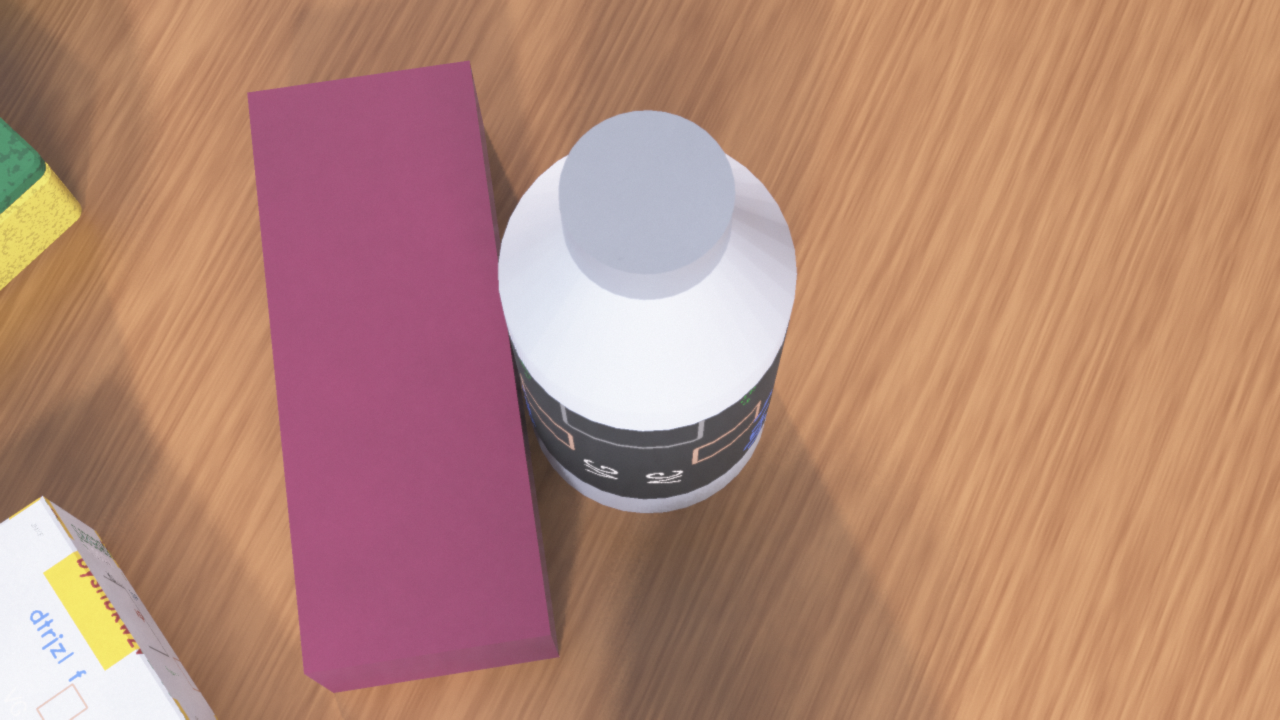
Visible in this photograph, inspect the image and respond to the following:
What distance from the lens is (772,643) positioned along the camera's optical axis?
392 millimetres

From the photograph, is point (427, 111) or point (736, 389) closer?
point (736, 389)

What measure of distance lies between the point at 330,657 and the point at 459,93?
13.1cm

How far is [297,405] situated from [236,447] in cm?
4.1

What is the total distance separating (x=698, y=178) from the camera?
292 millimetres

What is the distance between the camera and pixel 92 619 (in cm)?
35.6

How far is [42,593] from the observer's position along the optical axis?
0.358m

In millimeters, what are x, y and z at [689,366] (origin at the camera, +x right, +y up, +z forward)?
(9, -1, 313)

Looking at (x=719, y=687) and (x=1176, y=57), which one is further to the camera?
(x=1176, y=57)

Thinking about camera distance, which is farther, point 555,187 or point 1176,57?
point 1176,57

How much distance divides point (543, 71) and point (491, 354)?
9.3cm

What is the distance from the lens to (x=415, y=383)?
375mm

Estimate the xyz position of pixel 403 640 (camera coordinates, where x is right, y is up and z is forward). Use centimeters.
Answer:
(-4.9, -5.8, 35.8)

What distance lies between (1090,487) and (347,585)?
173mm

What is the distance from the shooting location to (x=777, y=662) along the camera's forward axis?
391 mm

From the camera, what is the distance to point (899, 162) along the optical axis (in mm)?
427

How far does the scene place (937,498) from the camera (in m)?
0.402
